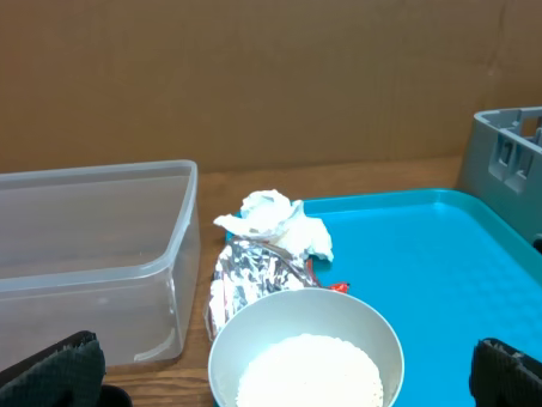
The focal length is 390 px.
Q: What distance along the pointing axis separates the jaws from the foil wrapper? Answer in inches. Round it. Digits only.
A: 8
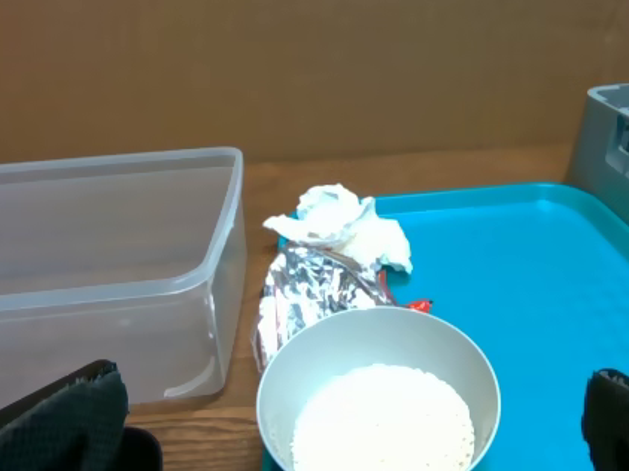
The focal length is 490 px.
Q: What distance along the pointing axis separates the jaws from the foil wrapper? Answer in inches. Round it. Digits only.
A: 8
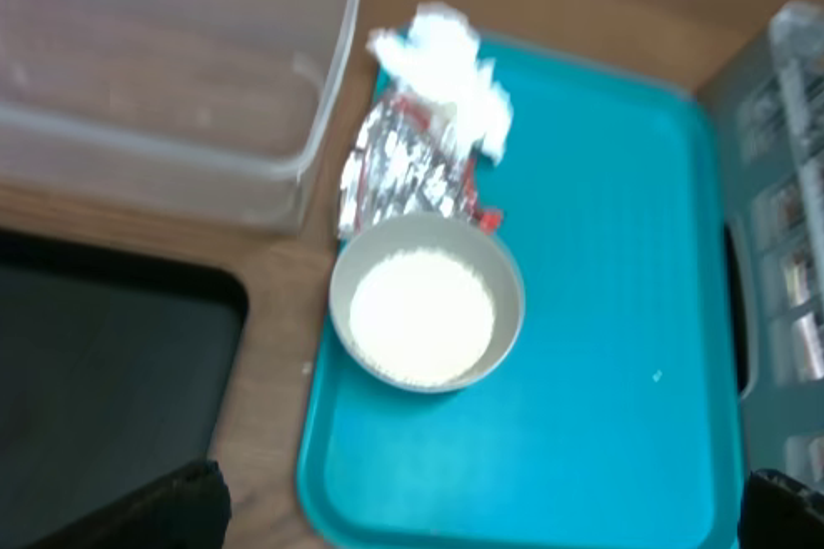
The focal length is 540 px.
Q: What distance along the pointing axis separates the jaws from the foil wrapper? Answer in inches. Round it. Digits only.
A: 12
